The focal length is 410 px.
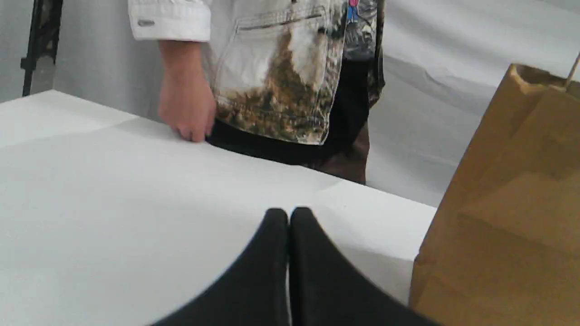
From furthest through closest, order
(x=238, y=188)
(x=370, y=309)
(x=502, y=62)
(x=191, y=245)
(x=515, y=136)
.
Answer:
(x=502, y=62), (x=238, y=188), (x=191, y=245), (x=515, y=136), (x=370, y=309)

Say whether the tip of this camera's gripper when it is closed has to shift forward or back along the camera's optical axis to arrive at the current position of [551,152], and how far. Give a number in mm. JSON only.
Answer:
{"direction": "forward", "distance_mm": 183}

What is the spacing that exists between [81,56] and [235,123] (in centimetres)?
60.6

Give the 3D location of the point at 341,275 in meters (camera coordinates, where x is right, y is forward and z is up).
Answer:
(0.011, 0.078, -0.026)

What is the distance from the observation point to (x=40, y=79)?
1.045 metres

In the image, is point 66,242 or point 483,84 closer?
point 66,242

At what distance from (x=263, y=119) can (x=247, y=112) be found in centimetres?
3.0

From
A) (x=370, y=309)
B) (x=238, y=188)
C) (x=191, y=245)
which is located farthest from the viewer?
(x=238, y=188)

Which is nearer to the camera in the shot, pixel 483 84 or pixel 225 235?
pixel 225 235

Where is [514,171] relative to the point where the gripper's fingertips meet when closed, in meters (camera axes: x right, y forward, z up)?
(0.181, 0.207, 0.004)

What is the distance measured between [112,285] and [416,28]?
37.32 inches

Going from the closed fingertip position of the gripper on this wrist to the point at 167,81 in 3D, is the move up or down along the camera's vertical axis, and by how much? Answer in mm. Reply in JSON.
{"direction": "up", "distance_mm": 118}

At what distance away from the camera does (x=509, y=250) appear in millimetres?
344

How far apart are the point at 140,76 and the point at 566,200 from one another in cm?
98.9

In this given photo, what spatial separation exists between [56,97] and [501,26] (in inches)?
39.64

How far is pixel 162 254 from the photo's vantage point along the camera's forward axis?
1.328 ft

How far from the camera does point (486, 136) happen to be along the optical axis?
1.266 ft

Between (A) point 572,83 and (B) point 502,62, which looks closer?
(A) point 572,83

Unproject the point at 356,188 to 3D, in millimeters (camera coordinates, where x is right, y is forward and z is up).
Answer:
(117, 673, -80)

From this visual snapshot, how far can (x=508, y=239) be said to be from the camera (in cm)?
34.2

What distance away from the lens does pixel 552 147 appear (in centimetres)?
30.3

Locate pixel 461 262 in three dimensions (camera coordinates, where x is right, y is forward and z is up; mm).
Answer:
(159, 369, -111)

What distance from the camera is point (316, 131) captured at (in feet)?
2.292

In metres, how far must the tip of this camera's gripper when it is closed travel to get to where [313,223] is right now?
0.021

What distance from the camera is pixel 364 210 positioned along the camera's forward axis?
0.600 meters

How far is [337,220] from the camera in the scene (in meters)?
0.554

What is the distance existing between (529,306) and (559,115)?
0.547 ft
